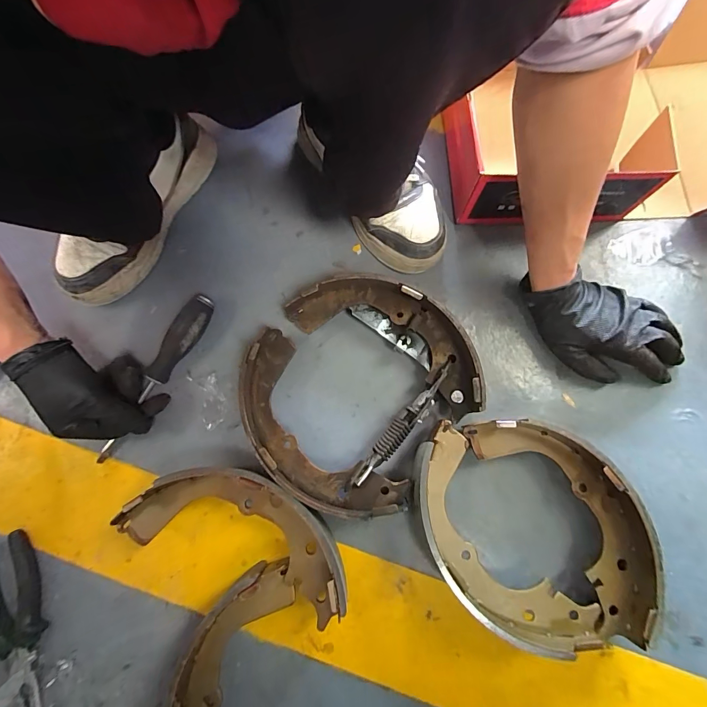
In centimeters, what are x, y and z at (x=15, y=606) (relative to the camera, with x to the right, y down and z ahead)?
(-33.5, 25.1, 36.6)

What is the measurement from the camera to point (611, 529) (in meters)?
0.368

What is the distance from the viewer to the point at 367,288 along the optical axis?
1.414 ft

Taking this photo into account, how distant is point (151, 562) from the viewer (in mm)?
386

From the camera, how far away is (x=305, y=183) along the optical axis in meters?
0.511

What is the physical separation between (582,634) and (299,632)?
0.270 meters

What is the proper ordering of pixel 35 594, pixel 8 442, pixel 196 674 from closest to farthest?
pixel 196 674 < pixel 35 594 < pixel 8 442

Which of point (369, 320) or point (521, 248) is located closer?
point (369, 320)

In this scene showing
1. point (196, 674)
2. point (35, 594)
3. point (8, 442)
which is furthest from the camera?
point (8, 442)

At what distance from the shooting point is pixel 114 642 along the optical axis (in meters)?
0.374

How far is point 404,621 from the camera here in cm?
37.4

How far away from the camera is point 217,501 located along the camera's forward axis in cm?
40.4

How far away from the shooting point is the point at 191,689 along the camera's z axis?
0.334 metres

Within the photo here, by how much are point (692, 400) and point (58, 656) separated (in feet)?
2.402

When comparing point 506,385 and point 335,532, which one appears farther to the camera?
point 506,385

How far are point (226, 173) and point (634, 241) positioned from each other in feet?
1.826

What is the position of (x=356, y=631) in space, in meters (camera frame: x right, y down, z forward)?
(0.003, 0.279, 0.370)

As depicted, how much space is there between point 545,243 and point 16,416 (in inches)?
24.20

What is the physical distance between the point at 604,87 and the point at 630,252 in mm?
274

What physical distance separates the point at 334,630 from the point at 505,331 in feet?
1.237

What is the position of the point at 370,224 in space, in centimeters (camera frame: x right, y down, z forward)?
(2.0, -15.5, 44.6)

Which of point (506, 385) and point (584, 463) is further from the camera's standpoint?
point (506, 385)

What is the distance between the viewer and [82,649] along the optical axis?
1.213 ft
